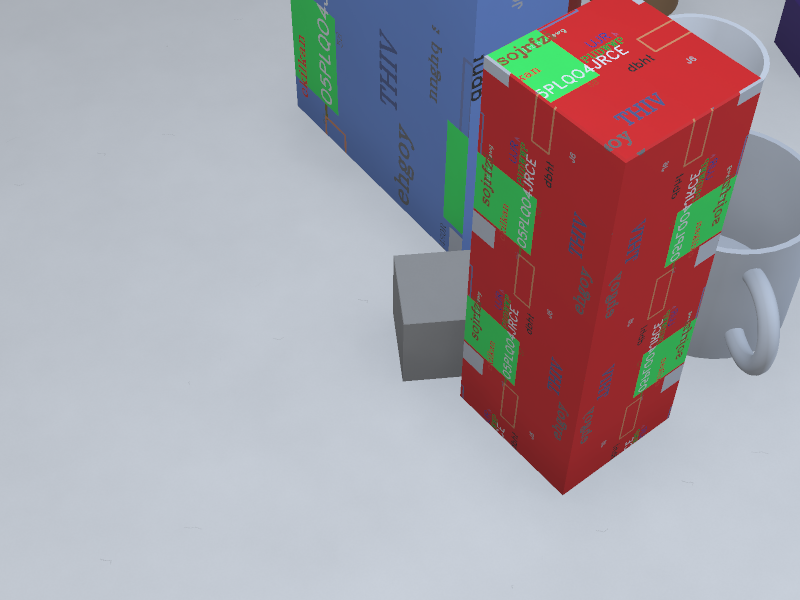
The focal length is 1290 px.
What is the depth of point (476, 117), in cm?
62.0
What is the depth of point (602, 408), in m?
0.57
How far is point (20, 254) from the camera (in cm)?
70.1
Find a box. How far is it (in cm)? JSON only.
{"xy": [596, 227], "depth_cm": 47.5}
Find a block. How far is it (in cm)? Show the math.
Position in the image: (430, 313)
Edge pixels: (431, 253), (431, 378)
Size in the image = 378 − 253 = 125 px
True size ≈ 6.2 cm
Depth = focal length × true size / size in the image = 1290 × 6.2 / 125 = 64.0 cm
